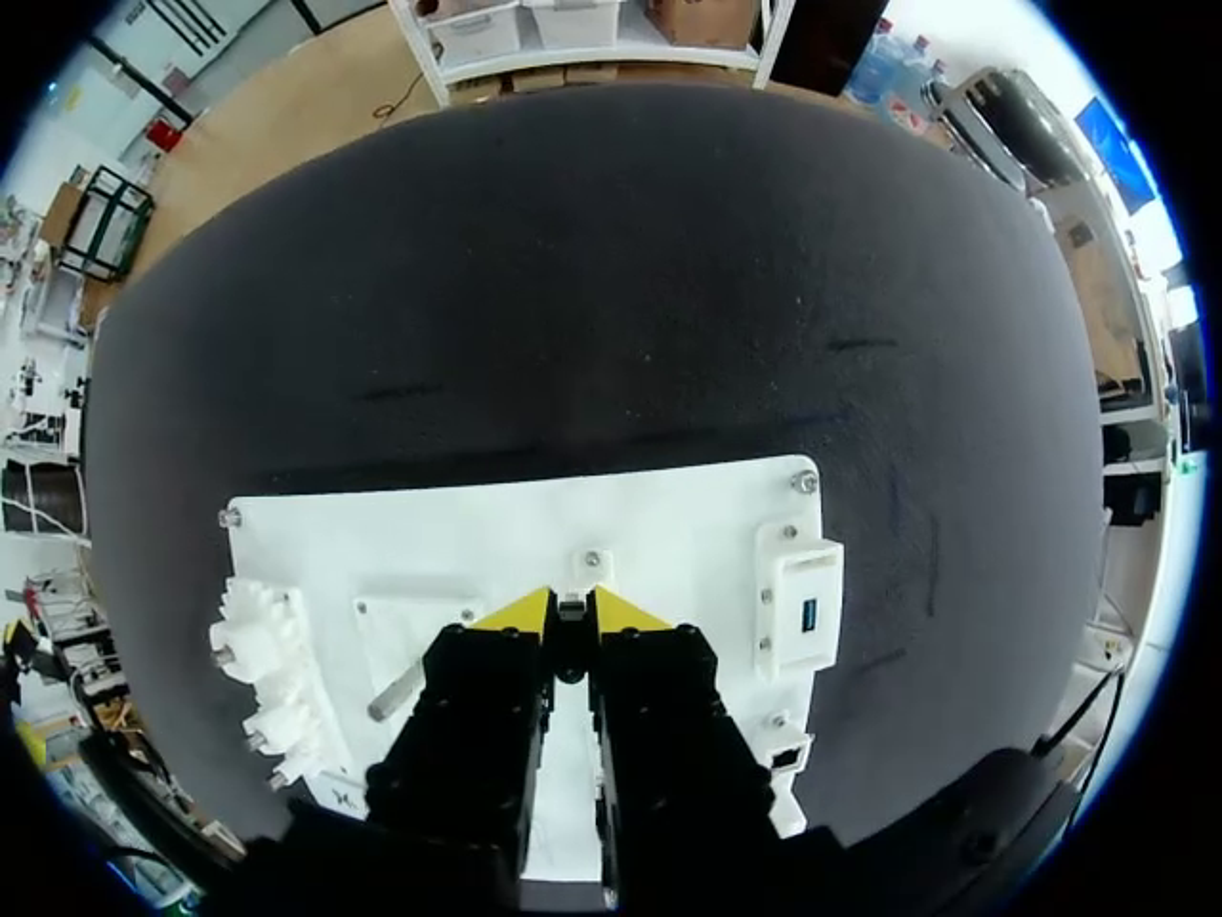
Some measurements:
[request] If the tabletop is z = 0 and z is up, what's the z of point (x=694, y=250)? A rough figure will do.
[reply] 0.00 m.
